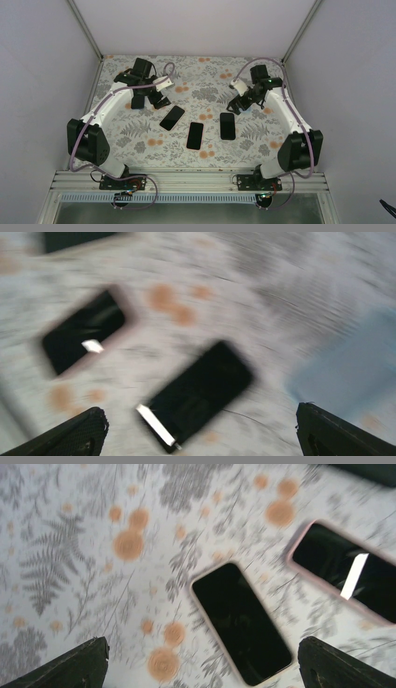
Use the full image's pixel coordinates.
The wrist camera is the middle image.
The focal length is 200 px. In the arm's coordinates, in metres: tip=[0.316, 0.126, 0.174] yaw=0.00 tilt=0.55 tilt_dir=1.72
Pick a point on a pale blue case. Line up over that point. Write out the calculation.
Pale blue case: pixel (345, 367)
Where the gripper would land: (216, 385)
Error right in the picture: about 0.152 m
Error up in the picture: about 0.021 m
Picture right, in the arm's axes = (cos(yaw), sin(yaw)) = (cos(0.00), sin(0.00)) = (1.000, 0.000)
Picture up, in the arm's axes = (-sin(yaw), cos(yaw)) = (0.000, 1.000)
Move = error right * picture right + error up * picture up = 0.152 * (1.000, 0.000) + 0.021 * (0.000, 1.000) = (0.152, 0.021) m
Target = tip + move = (0.316, 0.126) + (0.152, 0.021) = (0.468, 0.147) m
Length of the move = sqrt(0.152^2 + 0.021^2) = 0.153 m
Already lined up (within 0.02 m)? 0.153 >= 0.02, so no
